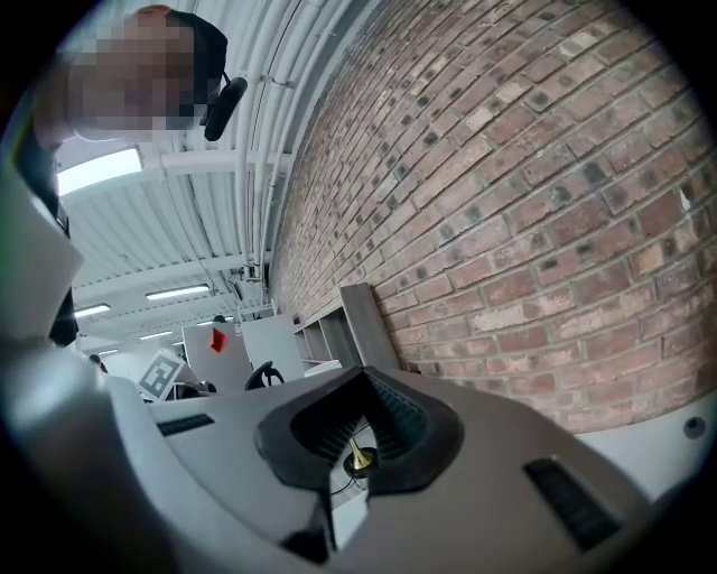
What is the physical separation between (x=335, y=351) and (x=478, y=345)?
0.568 m

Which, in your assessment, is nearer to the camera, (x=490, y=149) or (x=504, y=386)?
(x=490, y=149)

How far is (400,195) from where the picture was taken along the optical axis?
46.6 cm

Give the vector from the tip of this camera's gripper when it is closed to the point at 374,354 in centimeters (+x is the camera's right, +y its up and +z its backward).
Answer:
(4.7, -17.8, -43.2)

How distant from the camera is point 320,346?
3.207 ft

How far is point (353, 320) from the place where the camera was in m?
0.545

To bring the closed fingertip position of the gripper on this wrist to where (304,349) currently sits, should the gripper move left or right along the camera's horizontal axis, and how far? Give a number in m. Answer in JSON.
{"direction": "left", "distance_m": 0.417}

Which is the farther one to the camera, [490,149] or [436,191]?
[436,191]

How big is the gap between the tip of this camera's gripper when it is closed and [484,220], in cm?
38.3

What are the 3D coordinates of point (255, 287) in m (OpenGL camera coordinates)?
(-2.262, -0.051, -3.272)

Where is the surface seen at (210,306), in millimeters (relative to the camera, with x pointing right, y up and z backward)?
(-3816, -537, -3403)

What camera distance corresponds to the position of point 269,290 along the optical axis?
3.384 meters

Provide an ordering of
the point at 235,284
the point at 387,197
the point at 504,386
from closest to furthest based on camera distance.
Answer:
the point at 504,386 < the point at 387,197 < the point at 235,284

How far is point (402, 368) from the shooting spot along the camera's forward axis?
585 millimetres

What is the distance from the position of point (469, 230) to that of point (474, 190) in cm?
9.1

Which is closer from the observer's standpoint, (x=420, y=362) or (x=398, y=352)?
(x=420, y=362)

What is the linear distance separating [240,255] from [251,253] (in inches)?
21.58

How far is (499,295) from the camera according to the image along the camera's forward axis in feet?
1.006

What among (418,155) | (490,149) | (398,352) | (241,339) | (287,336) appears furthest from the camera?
(287,336)

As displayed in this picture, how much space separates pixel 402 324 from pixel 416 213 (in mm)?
349

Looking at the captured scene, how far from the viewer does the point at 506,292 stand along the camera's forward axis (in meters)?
0.292

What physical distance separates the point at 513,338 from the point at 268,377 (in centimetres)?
83.5

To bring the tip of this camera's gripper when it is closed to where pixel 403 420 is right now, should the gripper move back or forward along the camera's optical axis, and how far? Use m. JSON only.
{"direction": "back", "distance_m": 0.040}

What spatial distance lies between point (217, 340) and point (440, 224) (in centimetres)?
162.3

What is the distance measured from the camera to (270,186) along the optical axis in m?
1.261

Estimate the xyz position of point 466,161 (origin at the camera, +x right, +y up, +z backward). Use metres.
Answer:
(0.234, 0.278, -0.298)

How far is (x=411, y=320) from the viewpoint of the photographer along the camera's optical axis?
518 mm
